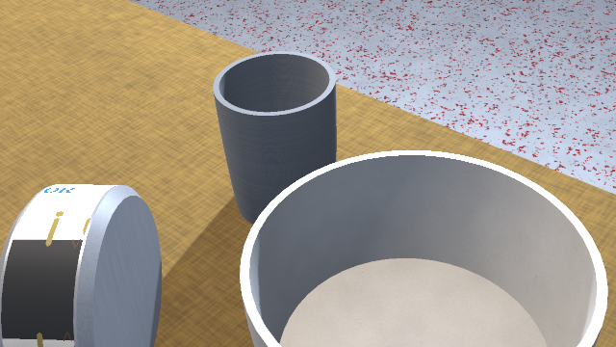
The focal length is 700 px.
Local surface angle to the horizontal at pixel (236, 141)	89°
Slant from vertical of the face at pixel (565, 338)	8°
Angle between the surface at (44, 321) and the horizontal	54°
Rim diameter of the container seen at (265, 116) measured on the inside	2 inches
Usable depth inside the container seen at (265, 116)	3 inches
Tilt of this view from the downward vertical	52°
